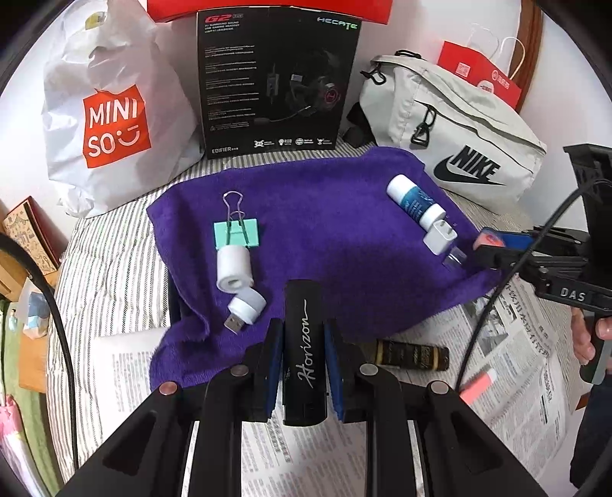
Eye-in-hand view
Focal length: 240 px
- the pink eraser seen at 478,386 camera range: 15.1 cm
- the black headset box seen at 275,84 z-depth: 24.2 cm
- the spot at pixel 267,434 z distance from camera: 13.8 cm
- the purple towel seen at 325,229 distance from lens: 24.6 cm
- closer to viewer the white tape roll seen at 234,267 vs the blue-and-white tube seen at 415,200: the white tape roll
- Euclidean the green binder clip seen at 236,233–the white USB light seen at 246,306: 8.0 cm
